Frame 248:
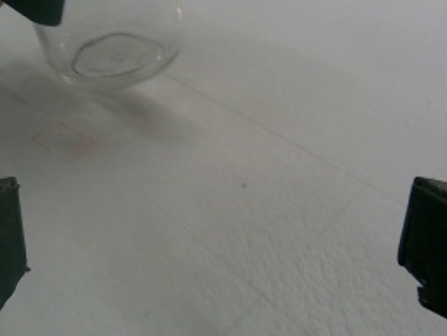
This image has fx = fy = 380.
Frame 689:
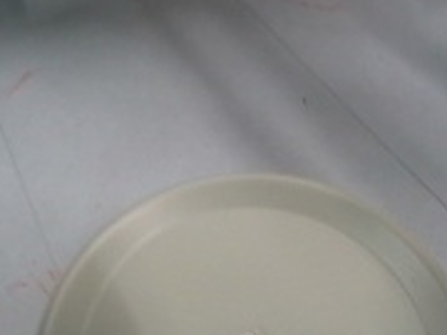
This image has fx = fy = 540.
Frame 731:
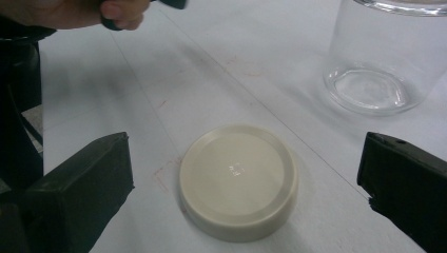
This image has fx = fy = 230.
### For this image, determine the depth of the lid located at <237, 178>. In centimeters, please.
approx. 15.5 cm

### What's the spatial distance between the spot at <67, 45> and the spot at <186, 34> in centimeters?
approx. 18.3 cm

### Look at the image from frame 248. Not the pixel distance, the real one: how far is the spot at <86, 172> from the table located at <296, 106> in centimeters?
approx. 15.5 cm

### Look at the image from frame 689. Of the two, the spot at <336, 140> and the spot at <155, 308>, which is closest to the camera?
the spot at <155, 308>

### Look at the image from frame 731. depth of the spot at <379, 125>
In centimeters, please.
approx. 19.3 cm

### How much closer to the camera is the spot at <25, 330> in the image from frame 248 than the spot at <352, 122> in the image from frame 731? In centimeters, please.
2.7 cm

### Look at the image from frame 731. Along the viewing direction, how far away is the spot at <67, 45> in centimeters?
approx. 34.0 cm

